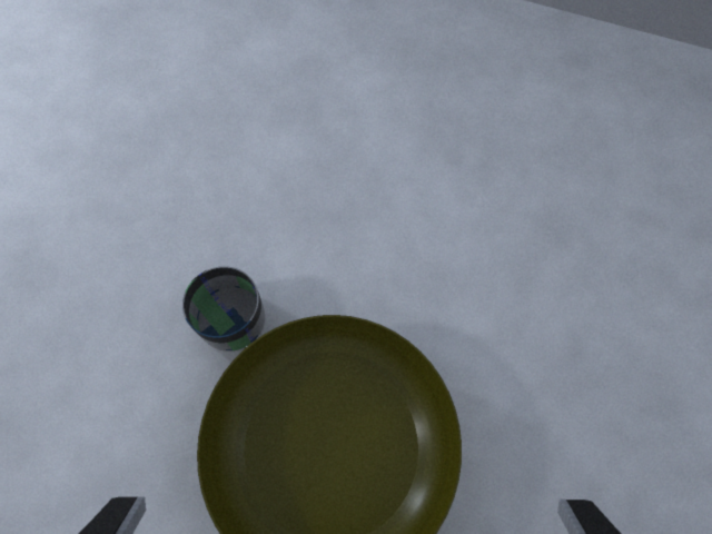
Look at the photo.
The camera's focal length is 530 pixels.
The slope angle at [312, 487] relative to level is 0°.
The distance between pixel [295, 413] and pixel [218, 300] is 106mm.
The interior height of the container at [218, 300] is 37mm.
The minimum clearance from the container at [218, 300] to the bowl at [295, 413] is 13mm.
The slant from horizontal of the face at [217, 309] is 0°.
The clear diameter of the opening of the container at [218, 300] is 51mm.
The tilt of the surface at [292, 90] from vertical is 90°.
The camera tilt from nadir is 24°.
